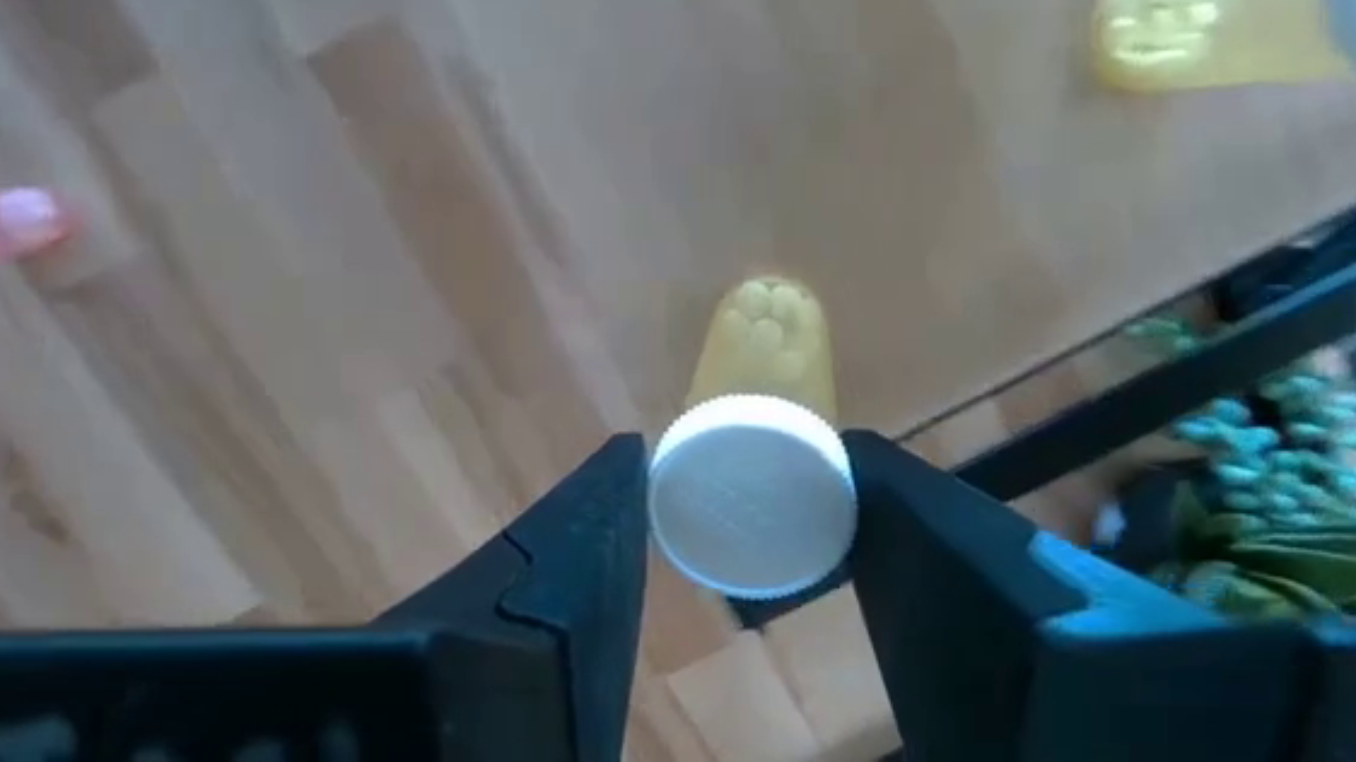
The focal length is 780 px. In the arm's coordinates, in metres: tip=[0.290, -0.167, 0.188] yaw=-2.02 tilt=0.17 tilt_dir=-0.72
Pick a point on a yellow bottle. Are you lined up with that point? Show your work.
Yellow bottle: at (754, 461)
Spot straight below the gripper: (754, 464)
Gap right in the picture ≈ -0.002 m
Gap up in the picture ≈ 0.007 m
Picture right, in the arm's axes = (cos(yaw), sin(yaw)) = (cos(-2.02), sin(-2.02)) = (-0.434, -0.901)
Picture up, in the arm's axes = (-sin(yaw), cos(yaw)) = (0.901, -0.434)
Move = gap right × picture right + gap up × picture up = -0.002 × (-0.434, -0.901) + 0.007 × (0.901, -0.434) = (0.007, -0.001) m
Goal = tip + move = (0.290, -0.167) + (0.007, -0.001) = (0.297, -0.168) m
Distance to move = √(0.007² + (-0.001)²) = 0.007 m
Lined up (within 0.02 m)? 0.007 < 0.02, so yes
